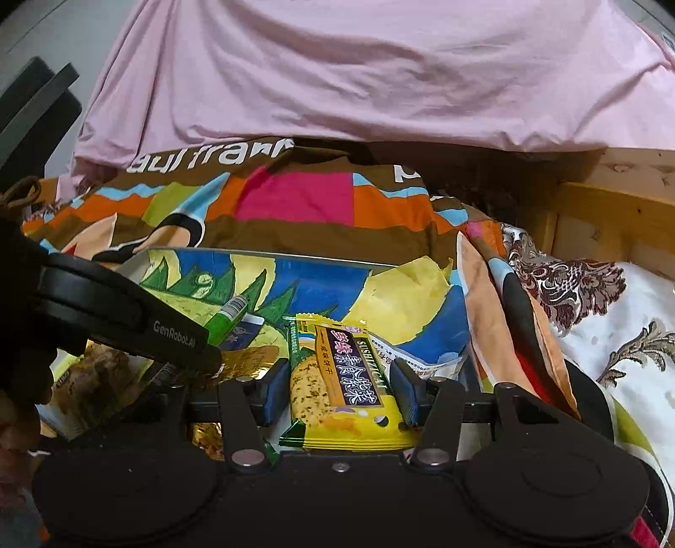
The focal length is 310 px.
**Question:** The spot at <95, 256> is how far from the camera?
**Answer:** 295 mm from the camera.

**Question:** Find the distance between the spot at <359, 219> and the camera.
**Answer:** Its depth is about 360 mm.

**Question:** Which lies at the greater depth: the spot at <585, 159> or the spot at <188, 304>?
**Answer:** Probably the spot at <585, 159>.

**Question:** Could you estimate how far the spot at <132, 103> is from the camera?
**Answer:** The camera is 576 mm from the spot at <132, 103>.

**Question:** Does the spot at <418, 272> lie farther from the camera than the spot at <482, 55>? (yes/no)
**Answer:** no

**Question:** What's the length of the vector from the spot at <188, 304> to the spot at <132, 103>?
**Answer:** Looks like 696 mm.

